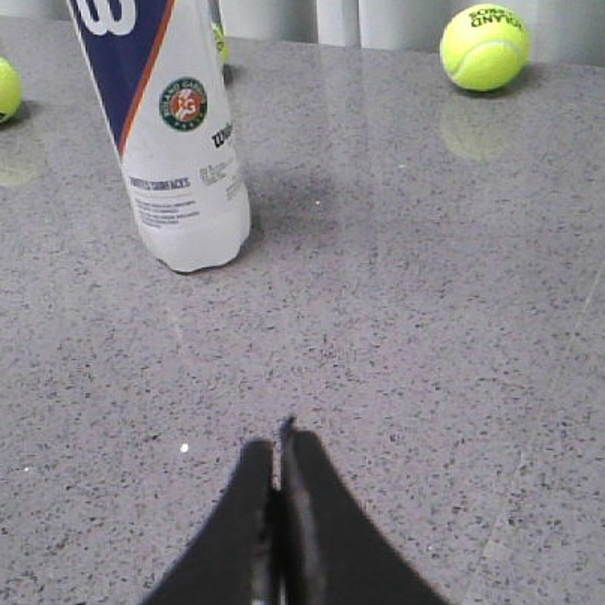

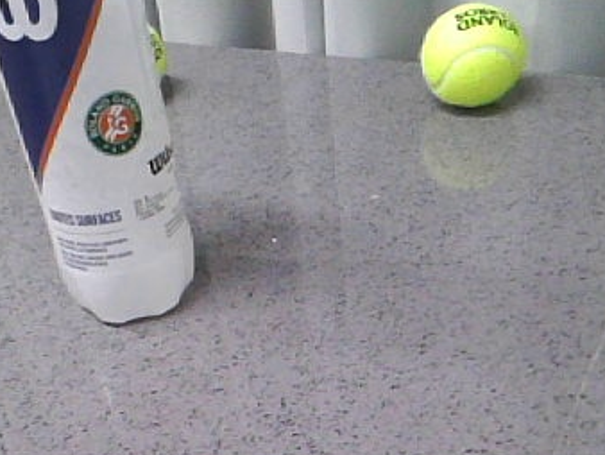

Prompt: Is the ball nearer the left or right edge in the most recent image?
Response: right

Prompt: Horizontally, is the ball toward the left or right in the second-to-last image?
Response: right

